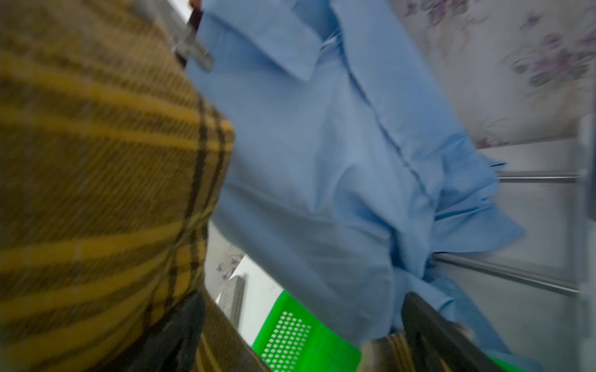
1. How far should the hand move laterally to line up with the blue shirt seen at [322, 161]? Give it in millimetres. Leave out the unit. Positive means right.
+20
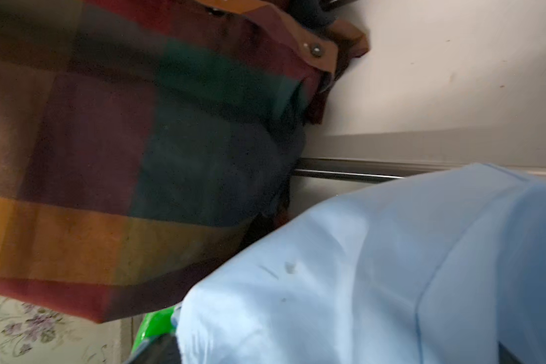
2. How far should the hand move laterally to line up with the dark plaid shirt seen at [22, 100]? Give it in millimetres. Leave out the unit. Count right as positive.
-152
